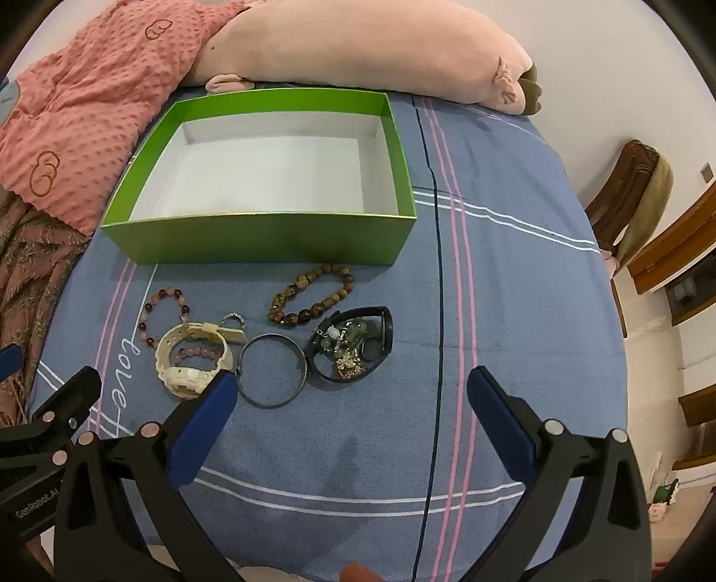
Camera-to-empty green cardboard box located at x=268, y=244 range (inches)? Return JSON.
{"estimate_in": 8.6}
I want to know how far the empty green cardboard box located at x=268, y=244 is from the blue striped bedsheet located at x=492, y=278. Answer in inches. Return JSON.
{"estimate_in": 9.0}
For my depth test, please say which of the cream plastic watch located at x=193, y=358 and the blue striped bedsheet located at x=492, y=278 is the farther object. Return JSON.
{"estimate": "blue striped bedsheet"}
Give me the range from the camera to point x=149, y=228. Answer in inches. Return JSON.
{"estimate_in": 7.0}
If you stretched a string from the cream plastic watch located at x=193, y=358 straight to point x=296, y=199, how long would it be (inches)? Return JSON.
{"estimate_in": 7.4}
